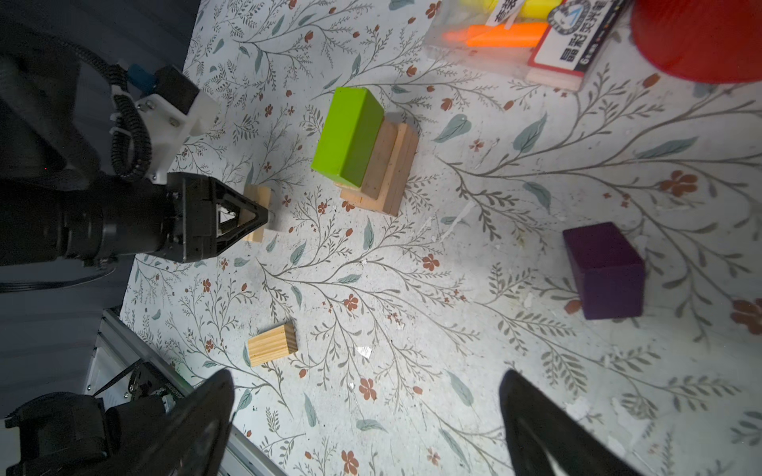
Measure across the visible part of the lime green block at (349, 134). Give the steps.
Actual span ≈ 3.8 cm
Edges: (324, 126), (374, 142)
Apparent span = sqrt((374 - 324)^2 + (142 - 126)^2) = 52 px
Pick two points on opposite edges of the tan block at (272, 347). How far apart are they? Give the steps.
Actual span ≈ 3.0 cm
Edges: (266, 331), (276, 358)
Apparent span = sqrt((276 - 266)^2 + (358 - 331)^2) = 29 px
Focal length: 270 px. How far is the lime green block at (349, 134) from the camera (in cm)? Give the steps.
Distance = focal length * actual span / apparent span = 270 * 3.8 / 52 = 19.7 cm
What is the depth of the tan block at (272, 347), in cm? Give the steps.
Distance = focal length * actual span / apparent span = 270 * 3.0 / 29 = 27.9 cm
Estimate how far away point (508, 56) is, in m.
0.225
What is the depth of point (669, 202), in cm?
16.6
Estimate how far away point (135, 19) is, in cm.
51.2
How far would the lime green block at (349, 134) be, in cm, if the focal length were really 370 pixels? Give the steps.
Distance = focal length * actual span / apparent span = 370 * 3.8 / 52 = 27.0 cm
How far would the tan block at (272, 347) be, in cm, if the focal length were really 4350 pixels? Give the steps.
Distance = focal length * actual span / apparent span = 4350 * 3.0 / 29 = 450.0 cm
